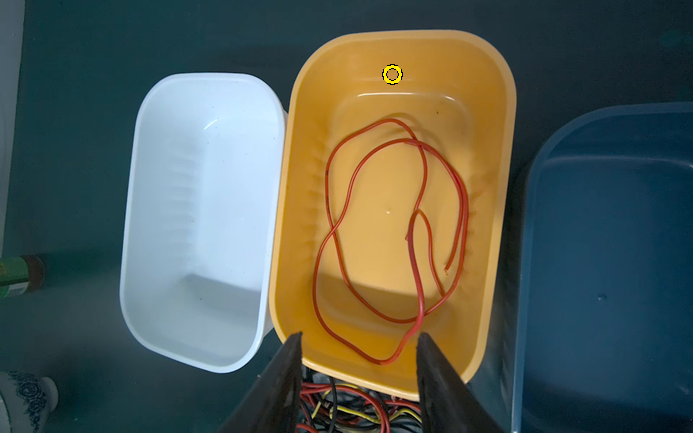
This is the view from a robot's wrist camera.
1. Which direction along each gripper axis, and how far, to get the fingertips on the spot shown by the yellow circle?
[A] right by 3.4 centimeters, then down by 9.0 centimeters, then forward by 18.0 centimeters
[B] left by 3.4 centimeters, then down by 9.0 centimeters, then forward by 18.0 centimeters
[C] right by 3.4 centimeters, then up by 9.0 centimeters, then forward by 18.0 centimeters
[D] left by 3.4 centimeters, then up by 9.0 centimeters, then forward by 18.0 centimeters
C
